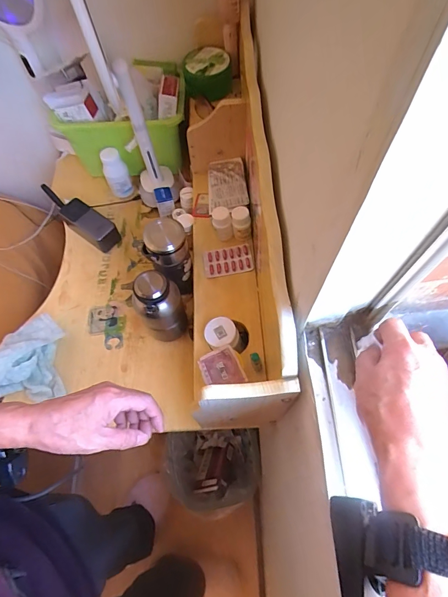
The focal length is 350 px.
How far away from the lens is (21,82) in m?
0.74

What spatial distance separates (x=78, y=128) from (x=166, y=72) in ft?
0.67

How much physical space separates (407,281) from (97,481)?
1.17 m

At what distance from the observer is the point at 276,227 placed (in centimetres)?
39.9

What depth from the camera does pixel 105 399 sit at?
0.37 metres

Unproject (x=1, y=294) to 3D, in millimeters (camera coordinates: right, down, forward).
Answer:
(-549, -10, 859)

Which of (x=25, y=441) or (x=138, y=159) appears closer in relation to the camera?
(x=25, y=441)

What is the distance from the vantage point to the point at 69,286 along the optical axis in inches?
28.23

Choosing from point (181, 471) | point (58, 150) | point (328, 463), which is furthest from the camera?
point (181, 471)

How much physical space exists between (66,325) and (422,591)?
0.67 meters

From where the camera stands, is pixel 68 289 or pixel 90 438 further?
pixel 68 289

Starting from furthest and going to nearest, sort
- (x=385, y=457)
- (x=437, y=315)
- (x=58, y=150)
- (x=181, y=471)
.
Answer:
(x=181, y=471) > (x=58, y=150) > (x=437, y=315) > (x=385, y=457)

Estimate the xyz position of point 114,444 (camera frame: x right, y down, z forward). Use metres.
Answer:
(-0.118, 0.157, 0.372)

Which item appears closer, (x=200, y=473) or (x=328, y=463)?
(x=328, y=463)

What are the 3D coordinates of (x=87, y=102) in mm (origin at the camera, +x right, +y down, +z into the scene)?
(-280, -403, 714)

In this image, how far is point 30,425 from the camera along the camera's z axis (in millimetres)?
344

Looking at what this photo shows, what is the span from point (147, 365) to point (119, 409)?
26.9 centimetres

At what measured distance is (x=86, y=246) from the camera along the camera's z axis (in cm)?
74.2

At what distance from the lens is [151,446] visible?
44.91 inches

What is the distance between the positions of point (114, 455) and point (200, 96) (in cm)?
107.2

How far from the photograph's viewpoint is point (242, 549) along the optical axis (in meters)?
1.02

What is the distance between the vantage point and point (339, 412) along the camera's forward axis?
34.0 cm

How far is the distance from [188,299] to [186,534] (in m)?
0.78
